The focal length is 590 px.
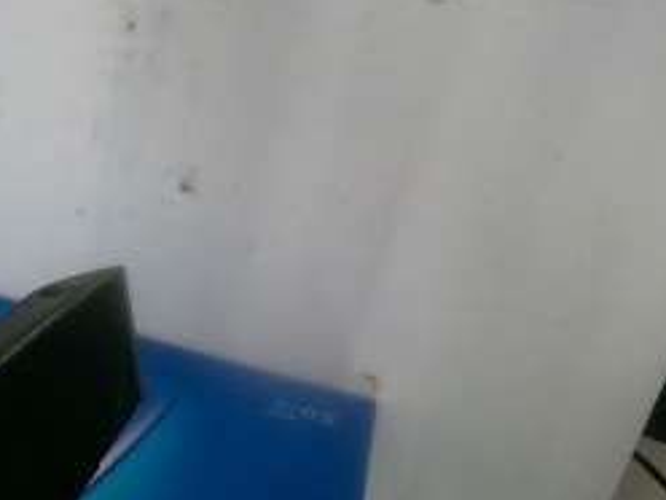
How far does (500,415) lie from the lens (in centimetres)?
29.8

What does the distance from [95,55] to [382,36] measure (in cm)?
13.3

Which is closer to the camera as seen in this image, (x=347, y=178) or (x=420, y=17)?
(x=420, y=17)

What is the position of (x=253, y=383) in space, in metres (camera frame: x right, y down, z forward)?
(-0.039, 0.067, 0.293)

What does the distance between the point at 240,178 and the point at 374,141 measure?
0.219 ft

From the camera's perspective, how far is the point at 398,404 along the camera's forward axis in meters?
0.304

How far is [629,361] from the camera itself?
0.924ft

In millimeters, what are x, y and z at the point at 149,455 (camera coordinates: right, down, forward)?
(-72, 80, 229)

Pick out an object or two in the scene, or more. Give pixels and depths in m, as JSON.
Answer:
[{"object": "blue carton", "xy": [210, 482], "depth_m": 0.222}]

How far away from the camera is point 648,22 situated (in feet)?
0.794

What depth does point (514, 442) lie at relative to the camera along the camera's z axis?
301 mm

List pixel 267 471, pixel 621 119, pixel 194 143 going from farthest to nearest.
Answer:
pixel 194 143
pixel 621 119
pixel 267 471

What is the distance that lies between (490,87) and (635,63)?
0.062 meters

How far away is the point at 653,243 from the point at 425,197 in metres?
0.109

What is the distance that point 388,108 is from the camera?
0.874 ft

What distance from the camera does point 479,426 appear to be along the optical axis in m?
0.301

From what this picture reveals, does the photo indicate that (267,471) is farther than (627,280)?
No

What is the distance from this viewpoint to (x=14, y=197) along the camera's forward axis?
302 mm
